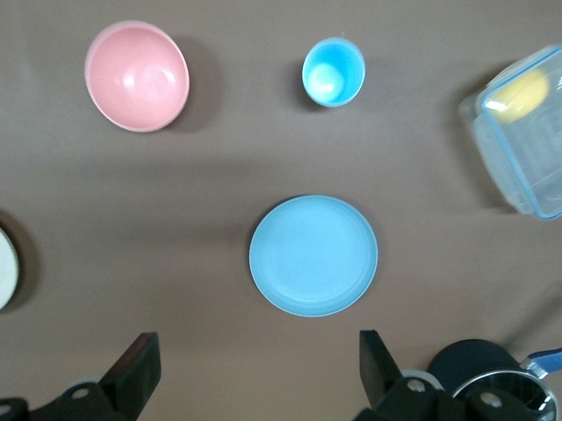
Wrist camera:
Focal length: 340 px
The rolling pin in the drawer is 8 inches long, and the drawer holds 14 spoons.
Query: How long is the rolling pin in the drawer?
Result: 8 inches
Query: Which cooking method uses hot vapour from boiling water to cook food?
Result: Steaming cooks food with hot vapour from boiling water.
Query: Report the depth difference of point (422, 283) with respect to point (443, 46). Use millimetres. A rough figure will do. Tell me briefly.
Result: My estimate is 78 mm.
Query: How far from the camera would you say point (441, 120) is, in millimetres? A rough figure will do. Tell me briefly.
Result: Estimated at 510 mm.
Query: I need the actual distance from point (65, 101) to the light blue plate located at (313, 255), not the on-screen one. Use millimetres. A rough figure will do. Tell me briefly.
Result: That's roughly 449 mm.
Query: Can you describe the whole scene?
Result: Several pieces of kitchenware are spread out on a plain grey-brown surface, including a pink bowl, a blue cup, a blue plate and a clear container with a yellow object in it. A metal pot with a blue handle sits at the lower right, and part of a round white object shows at the left edge. Two black gripper fingers reach in from the bottom.
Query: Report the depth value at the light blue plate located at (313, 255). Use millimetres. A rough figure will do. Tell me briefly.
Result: Approximately 553 mm.
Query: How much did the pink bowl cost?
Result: The photo can't tell us what the bowl cost.
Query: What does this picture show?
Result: It shows a top-down view of kitchenware on a plain surface, with a robot gripper's dark fingers at the bottom edge.
